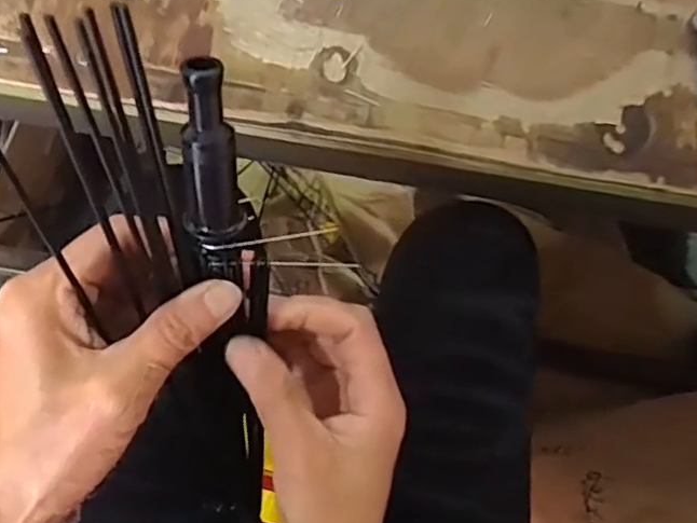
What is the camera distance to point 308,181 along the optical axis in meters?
1.151

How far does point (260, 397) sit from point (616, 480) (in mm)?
556

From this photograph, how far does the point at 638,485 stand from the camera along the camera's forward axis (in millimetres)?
673

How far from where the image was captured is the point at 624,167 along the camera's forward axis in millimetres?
394

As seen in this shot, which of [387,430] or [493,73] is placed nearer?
[387,430]

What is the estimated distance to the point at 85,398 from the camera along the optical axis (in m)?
0.227

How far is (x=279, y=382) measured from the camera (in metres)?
0.276

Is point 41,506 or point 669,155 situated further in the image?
point 669,155

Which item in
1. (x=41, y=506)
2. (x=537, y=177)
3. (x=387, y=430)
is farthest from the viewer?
(x=537, y=177)

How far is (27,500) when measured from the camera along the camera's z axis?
0.760 feet

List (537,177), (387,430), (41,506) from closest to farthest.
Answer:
(41,506)
(387,430)
(537,177)

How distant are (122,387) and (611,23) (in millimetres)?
354

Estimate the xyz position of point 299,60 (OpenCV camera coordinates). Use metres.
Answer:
(-0.030, -0.115, 0.402)

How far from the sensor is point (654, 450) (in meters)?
0.708

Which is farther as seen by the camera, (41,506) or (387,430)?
(387,430)

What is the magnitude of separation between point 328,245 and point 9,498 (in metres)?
0.880

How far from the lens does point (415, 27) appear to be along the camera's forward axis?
1.364 ft

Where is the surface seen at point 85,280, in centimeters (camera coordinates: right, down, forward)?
(-10.0, 0.8, 24.4)

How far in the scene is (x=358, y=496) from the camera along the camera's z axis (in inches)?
10.99

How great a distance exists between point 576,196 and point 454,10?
0.734 meters

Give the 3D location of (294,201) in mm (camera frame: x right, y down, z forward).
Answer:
(-94, -96, 1118)

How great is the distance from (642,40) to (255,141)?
23.4 centimetres

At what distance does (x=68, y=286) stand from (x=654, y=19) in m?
0.368
